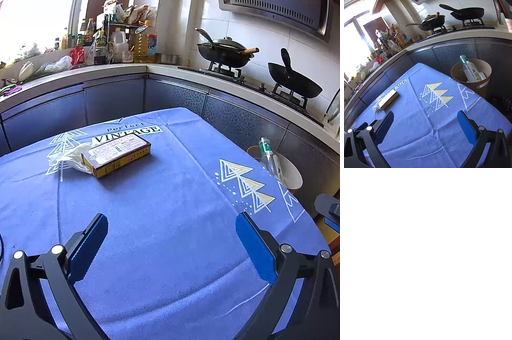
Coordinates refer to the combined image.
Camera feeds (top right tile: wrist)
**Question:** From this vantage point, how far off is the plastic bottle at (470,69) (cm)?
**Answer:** 33.5 cm

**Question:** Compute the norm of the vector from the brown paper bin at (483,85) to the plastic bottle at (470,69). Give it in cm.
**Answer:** 9.6 cm

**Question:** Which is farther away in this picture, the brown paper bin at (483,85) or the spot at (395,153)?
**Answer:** the brown paper bin at (483,85)

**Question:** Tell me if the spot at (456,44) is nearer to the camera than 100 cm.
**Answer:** yes

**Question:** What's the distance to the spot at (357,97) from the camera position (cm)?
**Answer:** 54.5 cm

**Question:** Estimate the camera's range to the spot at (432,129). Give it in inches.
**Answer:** 7.3 in

